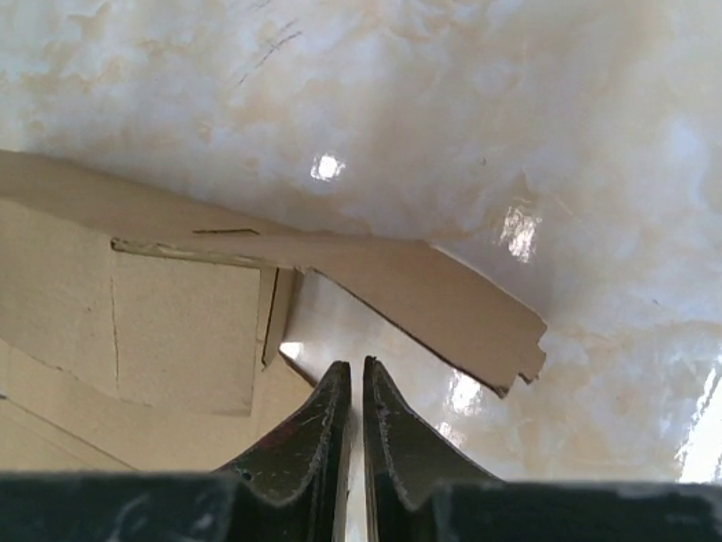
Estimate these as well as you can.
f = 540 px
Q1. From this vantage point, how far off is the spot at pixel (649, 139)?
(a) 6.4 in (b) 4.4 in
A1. (a)

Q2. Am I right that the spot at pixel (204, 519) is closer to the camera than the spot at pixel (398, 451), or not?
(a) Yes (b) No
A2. (a)

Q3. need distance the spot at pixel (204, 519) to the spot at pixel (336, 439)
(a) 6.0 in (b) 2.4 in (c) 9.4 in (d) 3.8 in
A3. (b)

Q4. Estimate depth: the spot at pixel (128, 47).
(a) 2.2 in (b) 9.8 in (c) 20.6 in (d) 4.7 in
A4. (b)

